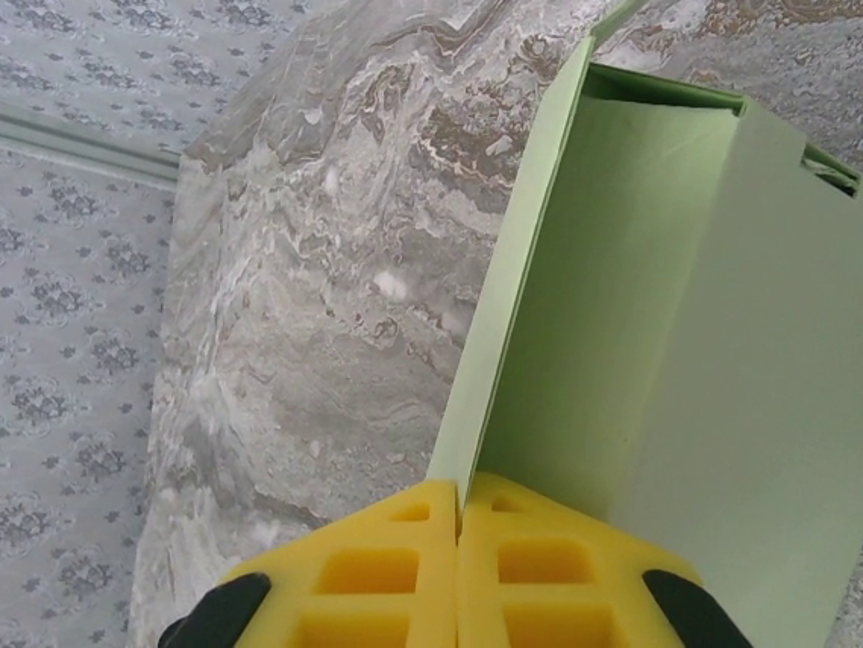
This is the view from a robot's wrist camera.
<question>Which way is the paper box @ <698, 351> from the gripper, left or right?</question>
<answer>Right for the paper box @ <698, 351>.</answer>
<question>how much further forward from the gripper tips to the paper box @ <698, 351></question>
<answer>0.011 m.</answer>
